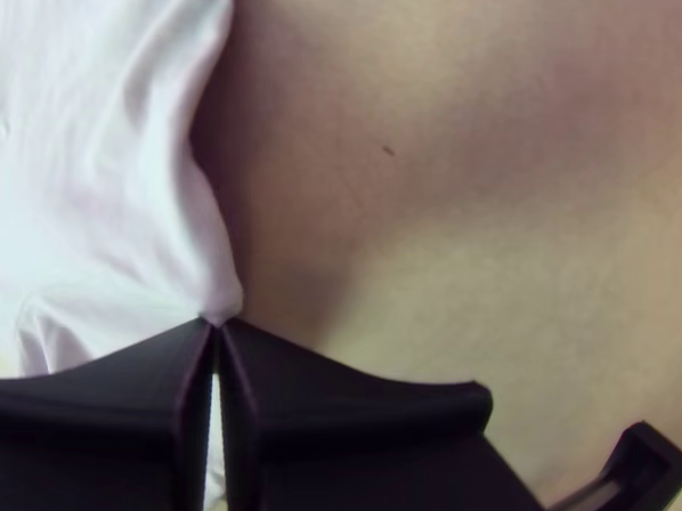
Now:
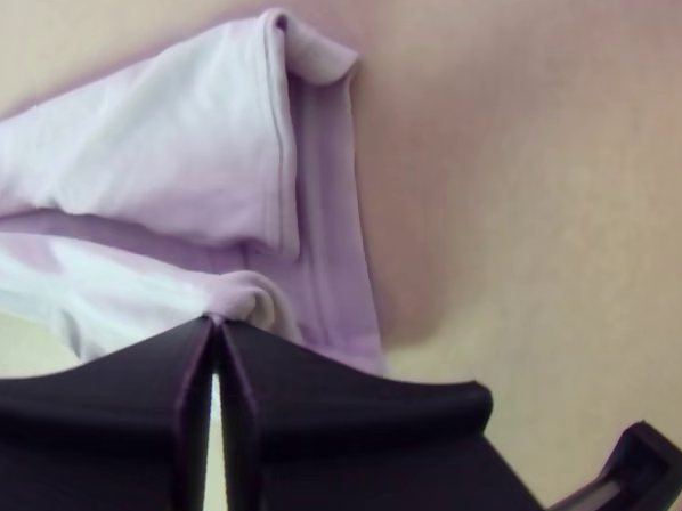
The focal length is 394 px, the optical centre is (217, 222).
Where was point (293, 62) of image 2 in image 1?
out of view
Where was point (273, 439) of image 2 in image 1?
on the gripper
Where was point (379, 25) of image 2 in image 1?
out of view
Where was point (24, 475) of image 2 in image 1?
on the gripper
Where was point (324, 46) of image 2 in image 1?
out of view
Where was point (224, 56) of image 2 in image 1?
out of view
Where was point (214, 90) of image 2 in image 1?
out of view
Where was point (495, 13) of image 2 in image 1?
out of view
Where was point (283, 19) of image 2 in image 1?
out of view
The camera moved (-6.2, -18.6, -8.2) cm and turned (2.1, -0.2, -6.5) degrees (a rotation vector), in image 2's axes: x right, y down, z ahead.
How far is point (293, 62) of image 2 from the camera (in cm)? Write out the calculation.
Match in image 1: out of view, so can't triangulate
Depth by eye ~ 15.2 cm
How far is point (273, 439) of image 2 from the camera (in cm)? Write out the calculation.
Match in image 1: it moves with the camera, so can't triangulate
Depth by eye ~ 3.7 cm
